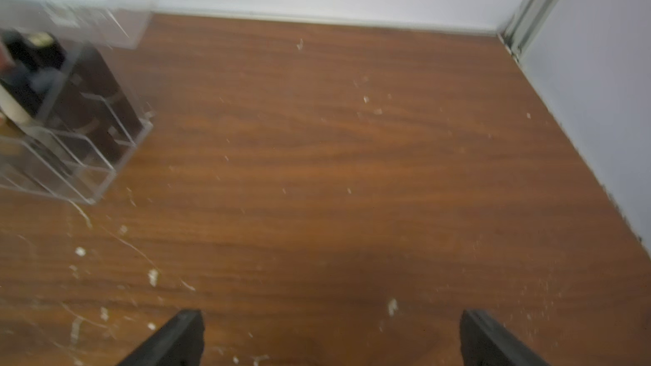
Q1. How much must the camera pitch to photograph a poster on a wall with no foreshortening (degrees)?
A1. 53 deg.

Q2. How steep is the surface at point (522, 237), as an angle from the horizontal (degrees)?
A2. 0 deg.

